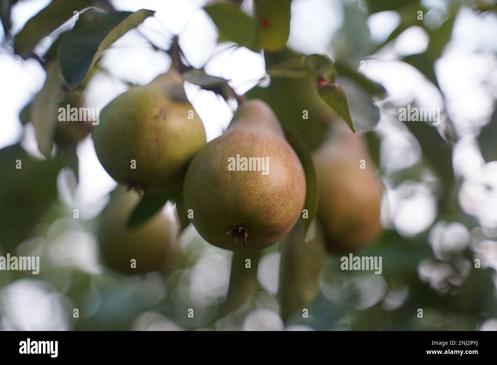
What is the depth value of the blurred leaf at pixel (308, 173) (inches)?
15.9in
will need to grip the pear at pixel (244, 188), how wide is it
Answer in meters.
0.064m
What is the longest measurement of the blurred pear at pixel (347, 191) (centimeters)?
9.2cm
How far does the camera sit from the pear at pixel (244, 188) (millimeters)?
355mm
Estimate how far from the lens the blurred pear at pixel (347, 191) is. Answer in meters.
0.475m
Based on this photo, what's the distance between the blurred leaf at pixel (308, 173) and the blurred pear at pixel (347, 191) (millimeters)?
80mm
